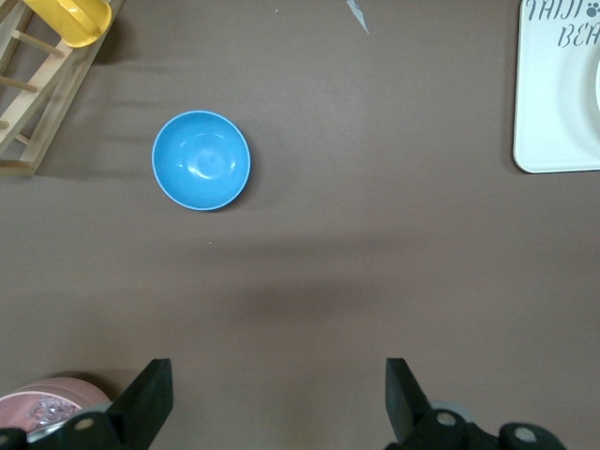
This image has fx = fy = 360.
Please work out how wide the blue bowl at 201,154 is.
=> 13.2 cm
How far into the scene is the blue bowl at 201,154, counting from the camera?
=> 52.6 cm
